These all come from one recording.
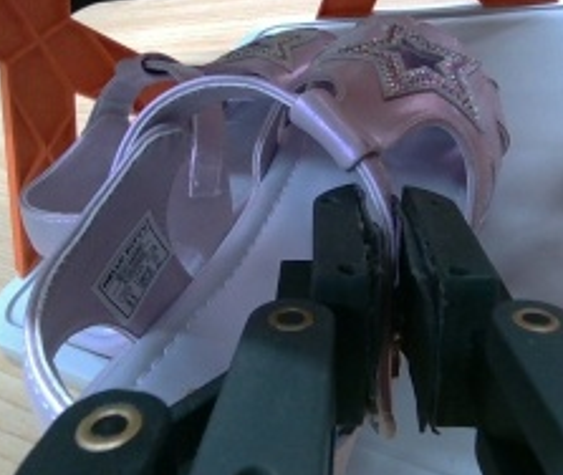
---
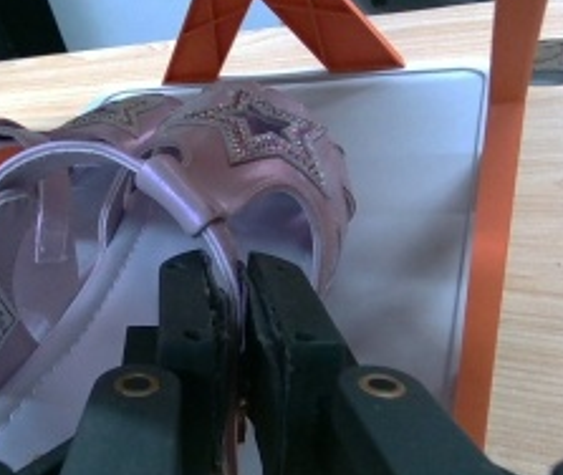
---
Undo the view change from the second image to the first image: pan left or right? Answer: Right
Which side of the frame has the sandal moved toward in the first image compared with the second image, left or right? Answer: Right
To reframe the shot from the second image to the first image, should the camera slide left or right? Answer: Left
